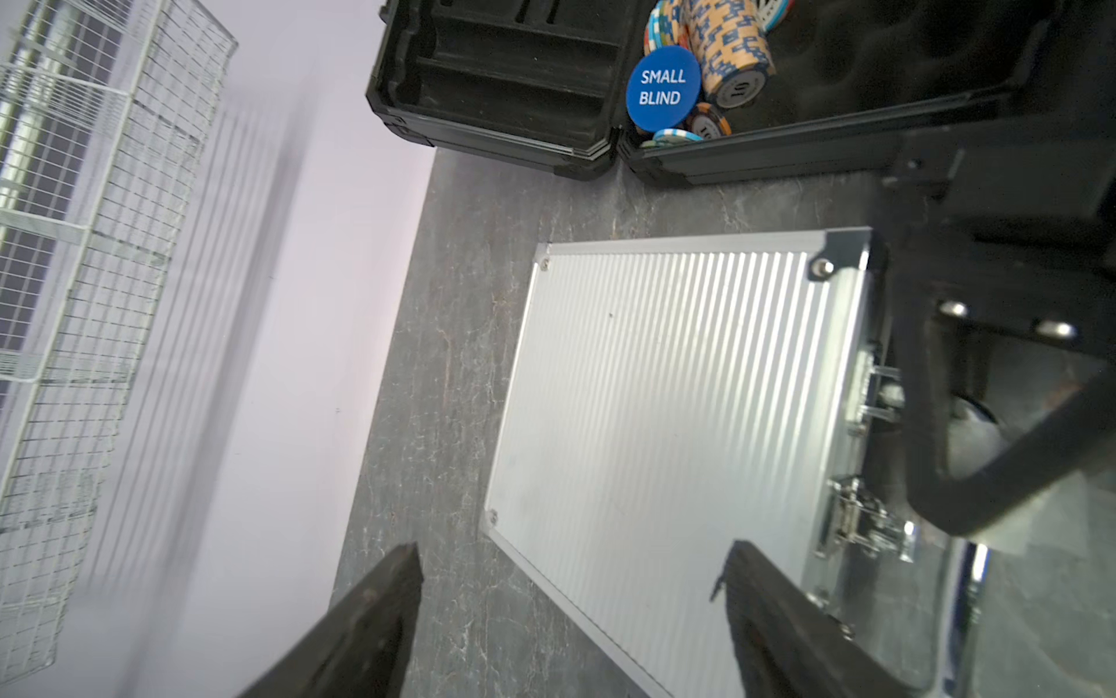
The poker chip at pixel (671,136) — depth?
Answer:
25.5 centimetres
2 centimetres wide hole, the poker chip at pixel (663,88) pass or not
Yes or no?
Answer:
no
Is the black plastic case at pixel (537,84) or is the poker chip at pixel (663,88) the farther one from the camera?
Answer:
the black plastic case
